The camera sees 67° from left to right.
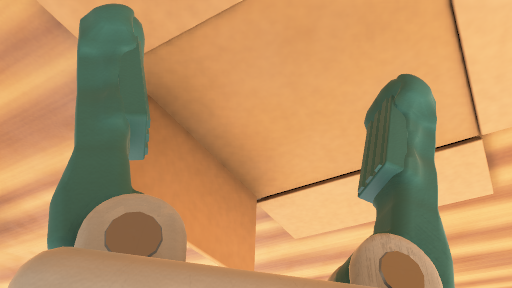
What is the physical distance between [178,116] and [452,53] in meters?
0.133

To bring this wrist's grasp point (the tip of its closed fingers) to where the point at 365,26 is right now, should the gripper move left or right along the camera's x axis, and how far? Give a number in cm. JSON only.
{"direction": "right", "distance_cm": 4.2}

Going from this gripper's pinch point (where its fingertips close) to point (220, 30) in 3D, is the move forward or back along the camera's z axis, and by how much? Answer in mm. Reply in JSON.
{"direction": "forward", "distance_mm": 40}

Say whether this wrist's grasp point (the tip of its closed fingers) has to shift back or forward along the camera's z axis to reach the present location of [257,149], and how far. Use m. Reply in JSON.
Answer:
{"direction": "forward", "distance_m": 0.100}

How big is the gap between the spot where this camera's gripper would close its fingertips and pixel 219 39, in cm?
5.2

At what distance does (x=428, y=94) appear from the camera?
0.113 m

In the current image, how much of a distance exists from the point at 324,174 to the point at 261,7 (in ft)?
0.389

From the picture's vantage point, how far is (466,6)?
0.147 meters

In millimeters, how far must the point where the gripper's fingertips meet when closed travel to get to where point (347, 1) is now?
54

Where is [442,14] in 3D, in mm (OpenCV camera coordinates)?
(74, -51, 152)

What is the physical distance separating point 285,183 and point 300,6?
123 mm

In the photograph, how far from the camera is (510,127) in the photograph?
0.206 m

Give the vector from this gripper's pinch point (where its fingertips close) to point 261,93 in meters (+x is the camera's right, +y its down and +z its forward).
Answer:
(0.000, -0.001, 0.067)

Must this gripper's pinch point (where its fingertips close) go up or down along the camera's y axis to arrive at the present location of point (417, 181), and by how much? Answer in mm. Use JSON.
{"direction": "down", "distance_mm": 33}

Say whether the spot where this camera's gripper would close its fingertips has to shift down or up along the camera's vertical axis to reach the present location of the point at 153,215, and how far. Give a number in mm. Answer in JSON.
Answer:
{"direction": "down", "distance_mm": 36}

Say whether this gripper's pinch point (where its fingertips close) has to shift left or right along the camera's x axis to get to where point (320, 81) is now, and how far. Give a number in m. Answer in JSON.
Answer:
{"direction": "right", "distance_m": 0.027}

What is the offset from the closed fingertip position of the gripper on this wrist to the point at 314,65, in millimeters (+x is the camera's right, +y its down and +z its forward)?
(24, -12, 53)

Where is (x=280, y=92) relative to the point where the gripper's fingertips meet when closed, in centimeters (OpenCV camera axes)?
(0.9, -0.1, 6.6)

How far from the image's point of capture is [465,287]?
0.382 m

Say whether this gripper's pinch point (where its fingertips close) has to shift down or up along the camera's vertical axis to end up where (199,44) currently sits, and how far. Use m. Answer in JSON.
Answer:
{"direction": "up", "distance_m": 0.020}
